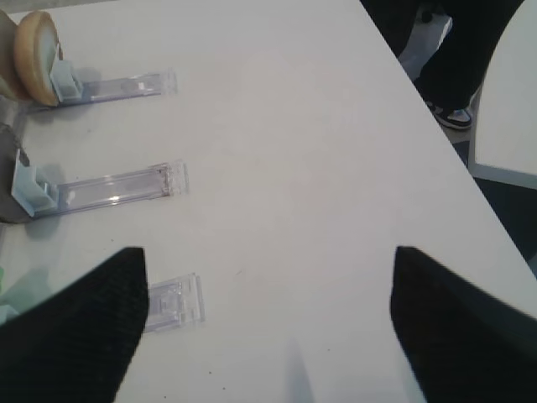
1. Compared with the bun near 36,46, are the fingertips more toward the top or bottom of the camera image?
The fingertips are closer to the bottom edge than the bun near 36,46.
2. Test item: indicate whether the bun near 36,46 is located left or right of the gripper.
Should be left.
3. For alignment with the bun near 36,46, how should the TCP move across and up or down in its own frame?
It's 19.4 cm left and 5.2 cm up.
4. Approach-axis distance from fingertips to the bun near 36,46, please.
About 26.1 cm.
